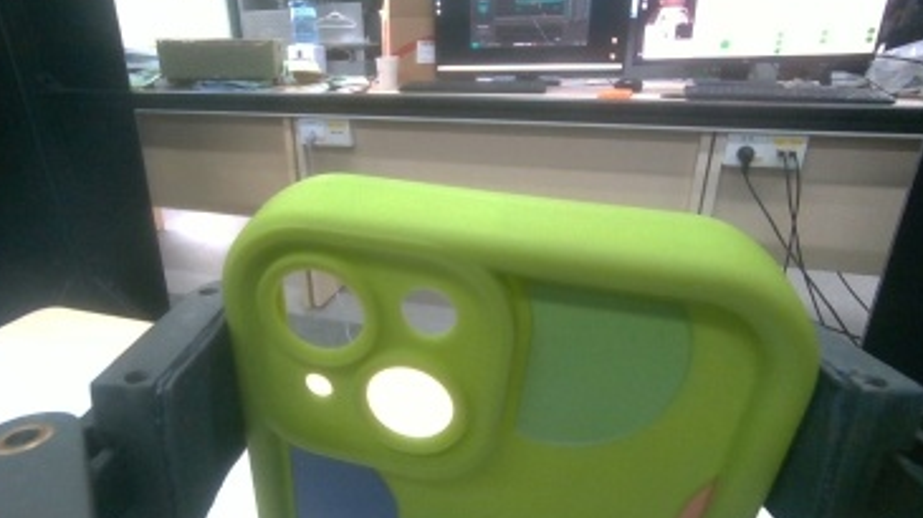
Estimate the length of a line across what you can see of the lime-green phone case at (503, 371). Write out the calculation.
True span ≈ 7.7 cm
Edges: (238, 371), (815, 371)
Span in pixels = 815 - 238 = 577 px
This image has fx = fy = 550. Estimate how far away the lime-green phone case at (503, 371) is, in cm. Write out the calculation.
Distance from the camera = focal length * true span / span in pixels = 550 * 7.7 / 577 = 7.3 cm
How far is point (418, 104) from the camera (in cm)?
111.3
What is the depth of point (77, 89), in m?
1.280
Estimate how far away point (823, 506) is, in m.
0.070
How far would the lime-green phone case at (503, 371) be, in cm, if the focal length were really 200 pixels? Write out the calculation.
Distance from the camera = focal length * true span / span in pixels = 200 * 7.7 / 577 = 2.7 cm
